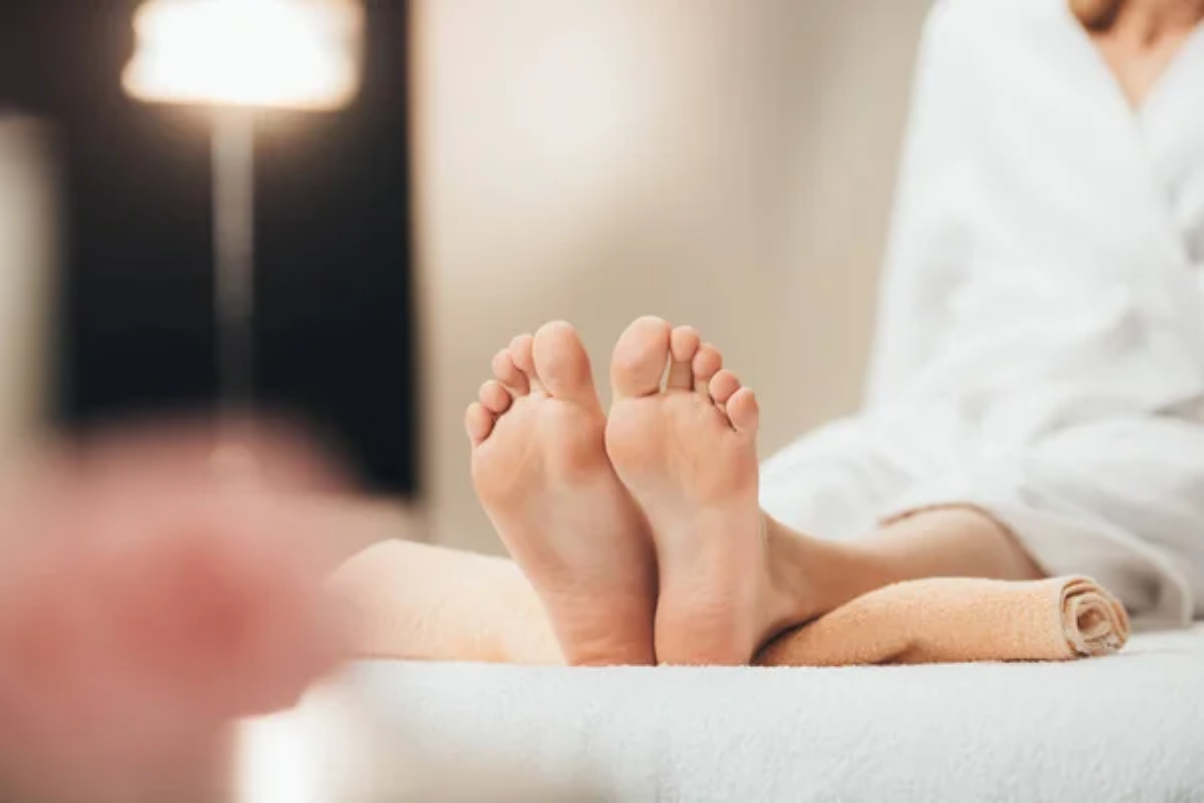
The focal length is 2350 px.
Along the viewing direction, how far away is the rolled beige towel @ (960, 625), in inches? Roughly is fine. 66 in
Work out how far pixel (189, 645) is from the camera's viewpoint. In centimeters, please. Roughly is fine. 98 cm
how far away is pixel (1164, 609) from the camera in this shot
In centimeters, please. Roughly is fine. 212 cm
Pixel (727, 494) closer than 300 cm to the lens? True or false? true
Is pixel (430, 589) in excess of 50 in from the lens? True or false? true
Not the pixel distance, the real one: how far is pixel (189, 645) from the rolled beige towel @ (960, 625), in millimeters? 819 mm
